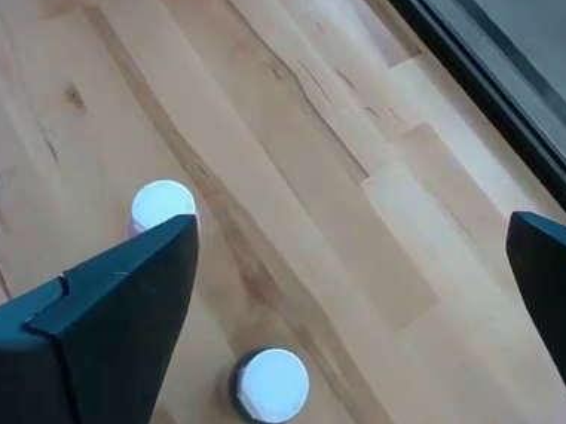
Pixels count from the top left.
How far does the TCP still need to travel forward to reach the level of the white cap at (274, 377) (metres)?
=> 0.051 metres
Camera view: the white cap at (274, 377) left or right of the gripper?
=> left
